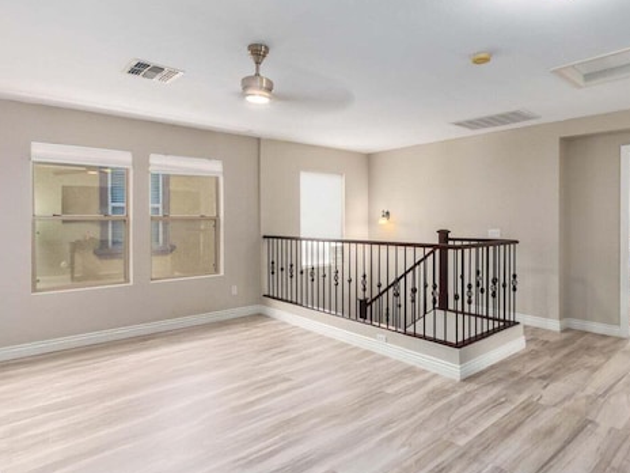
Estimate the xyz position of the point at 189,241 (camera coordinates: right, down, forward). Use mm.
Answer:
(-1628, 48, 5342)

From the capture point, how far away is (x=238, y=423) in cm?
279

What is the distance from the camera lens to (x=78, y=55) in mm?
2893

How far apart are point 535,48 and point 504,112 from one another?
170cm

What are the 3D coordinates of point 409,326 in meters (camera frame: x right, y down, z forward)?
(1.47, 1.38, 6.03)

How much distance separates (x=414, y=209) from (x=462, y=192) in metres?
0.92

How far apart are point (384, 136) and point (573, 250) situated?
2868 millimetres

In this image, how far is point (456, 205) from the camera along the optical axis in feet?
18.5

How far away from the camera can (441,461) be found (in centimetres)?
227

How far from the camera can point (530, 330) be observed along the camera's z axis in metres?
4.67

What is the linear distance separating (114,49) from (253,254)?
11.1 feet

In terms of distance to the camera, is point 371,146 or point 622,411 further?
point 371,146

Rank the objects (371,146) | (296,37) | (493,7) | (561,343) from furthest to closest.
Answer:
(371,146) > (561,343) > (296,37) > (493,7)

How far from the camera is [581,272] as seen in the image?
15.2 feet

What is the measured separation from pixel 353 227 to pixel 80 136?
4172 millimetres

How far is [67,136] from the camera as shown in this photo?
14.3 ft

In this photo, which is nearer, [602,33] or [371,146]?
[602,33]

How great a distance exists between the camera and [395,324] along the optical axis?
449 centimetres

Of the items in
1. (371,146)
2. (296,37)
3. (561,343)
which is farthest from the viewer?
(371,146)

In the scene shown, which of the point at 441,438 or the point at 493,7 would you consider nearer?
the point at 493,7

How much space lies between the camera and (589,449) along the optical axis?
2.30 meters

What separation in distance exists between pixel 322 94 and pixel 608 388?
350cm

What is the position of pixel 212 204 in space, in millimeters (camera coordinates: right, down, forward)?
(-1363, -446, 5439)
